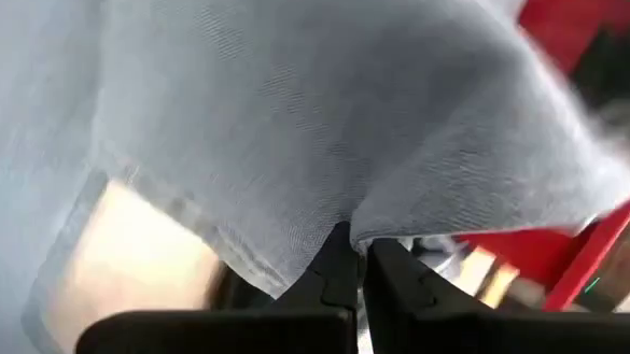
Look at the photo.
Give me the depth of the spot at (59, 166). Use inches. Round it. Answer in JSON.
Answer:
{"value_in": 7}
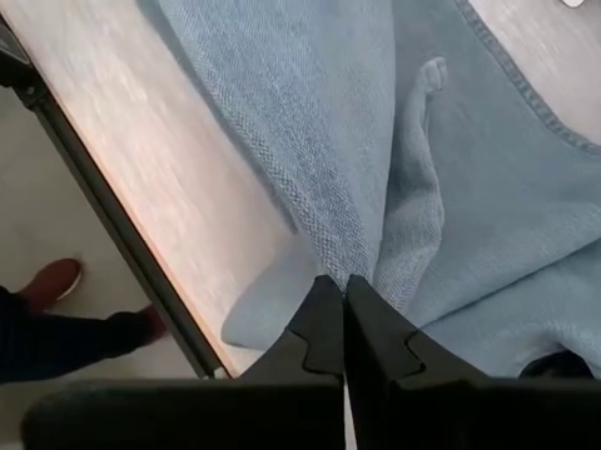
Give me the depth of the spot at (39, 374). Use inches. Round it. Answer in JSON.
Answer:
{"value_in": 34}
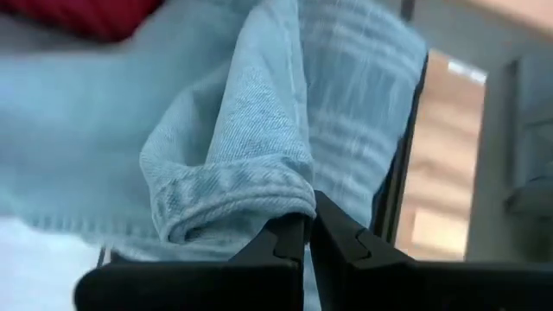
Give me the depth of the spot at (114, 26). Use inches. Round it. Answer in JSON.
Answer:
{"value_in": 10}
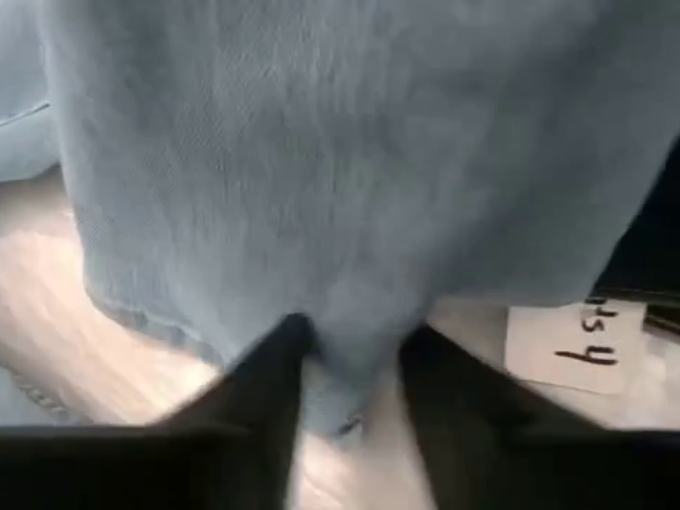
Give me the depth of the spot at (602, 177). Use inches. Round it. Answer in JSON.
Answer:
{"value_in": 4}
